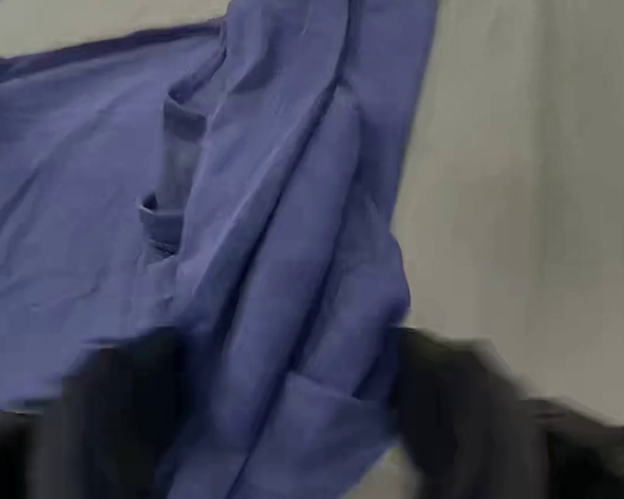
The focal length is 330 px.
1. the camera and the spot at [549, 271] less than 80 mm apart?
No
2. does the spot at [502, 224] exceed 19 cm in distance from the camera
No
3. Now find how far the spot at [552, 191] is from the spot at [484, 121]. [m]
roughly 0.050 m
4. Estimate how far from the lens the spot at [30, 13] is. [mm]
356 mm.
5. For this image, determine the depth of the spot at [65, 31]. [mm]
Approximately 268 mm.
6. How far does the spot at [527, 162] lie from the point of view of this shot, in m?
About 0.137 m.
